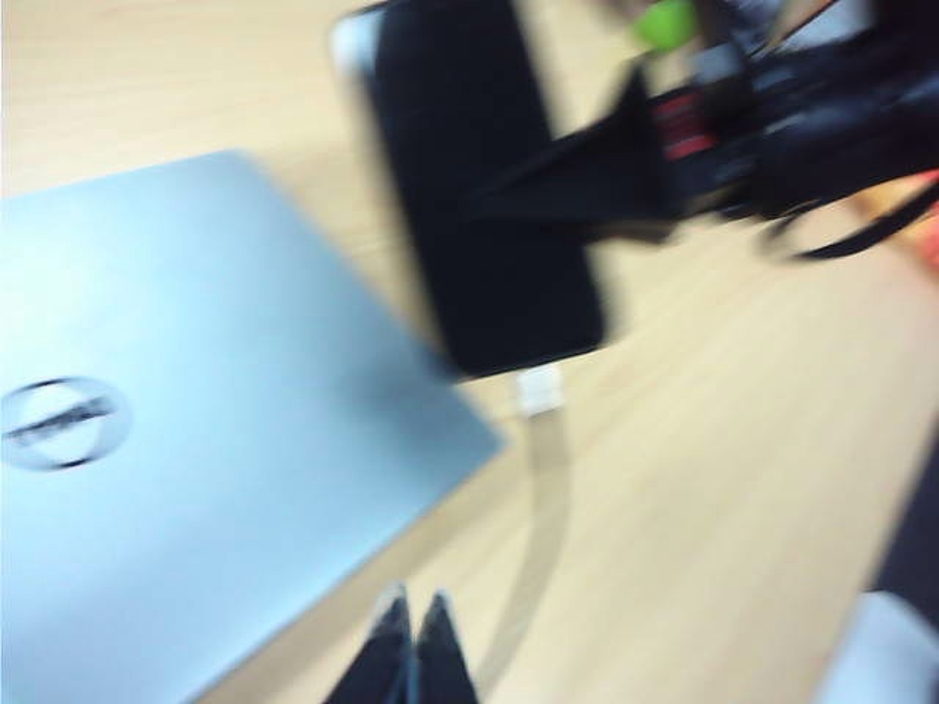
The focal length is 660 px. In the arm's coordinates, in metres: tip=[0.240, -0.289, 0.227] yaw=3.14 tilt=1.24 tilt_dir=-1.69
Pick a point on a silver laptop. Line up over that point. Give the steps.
Silver laptop: at (226, 426)
Where the gripper would land: below the picture
Offset right in the picture: about -0.047 m
Offset up in the picture: about 0.129 m
Picture right, in the arm's axes = (cos(yaw), sin(yaw)) = (cos(3.14), sin(3.14)) = (-1.000, 0.002)
Picture up, in the arm's axes = (-sin(yaw), cos(yaw)) = (-0.002, -1.000)
Move = offset right * picture right + offset up * picture up = -0.047 * (-1.000, 0.002) + 0.129 * (-0.002, -1.000) = (0.047, -0.129) m
Target = tip + move = (0.240, -0.289) + (0.047, -0.129) = (0.287, -0.418) m
Length of the move = sqrt(0.047^2 + (-0.129)^2) = 0.137 m
Lined up already (within 0.02 m)? 0.137 >= 0.02, so no
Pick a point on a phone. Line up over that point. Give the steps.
Phone: at (445, 72)
Where the gripper would land: below the picture
Offset right in the picture: about 0.002 m
Offset up in the picture: about 0.219 m
Picture right, in the arm's axes = (cos(yaw), sin(yaw)) = (cos(3.14), sin(3.14)) = (-1.000, 0.002)
Picture up, in the arm's axes = (-sin(yaw), cos(yaw)) = (-0.002, -1.000)
Move = offset right * picture right + offset up * picture up = 0.002 * (-1.000, 0.002) + 0.219 * (-0.002, -1.000) = (-0.002, -0.219) m
Target = tip + move = (0.240, -0.289) + (-0.002, -0.219) = (0.238, -0.508) m
Length of the move = sqrt((-0.002)^2 + (-0.219)^2) = 0.219 m
Lined up already (within 0.02 m)? 0.219 >= 0.02, so no
